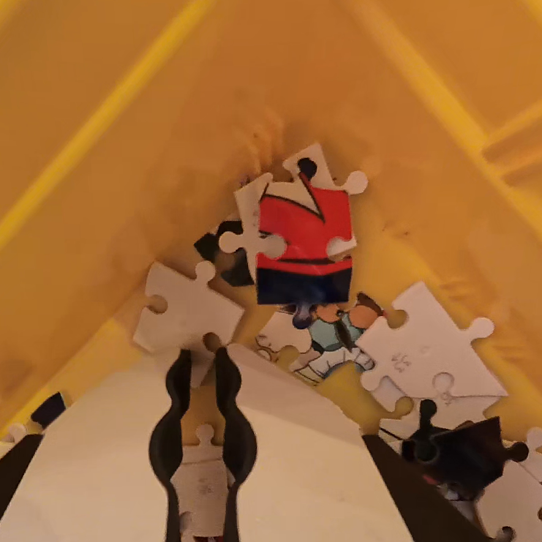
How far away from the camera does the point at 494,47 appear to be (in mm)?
83

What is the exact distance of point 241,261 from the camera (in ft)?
0.469

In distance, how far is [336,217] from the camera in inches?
5.40

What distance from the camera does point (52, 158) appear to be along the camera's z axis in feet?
0.225

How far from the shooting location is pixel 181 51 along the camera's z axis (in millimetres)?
76

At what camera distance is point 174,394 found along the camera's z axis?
102mm

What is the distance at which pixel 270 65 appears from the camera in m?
0.103

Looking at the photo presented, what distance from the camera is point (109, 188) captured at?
0.284 feet

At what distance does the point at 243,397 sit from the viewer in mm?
101
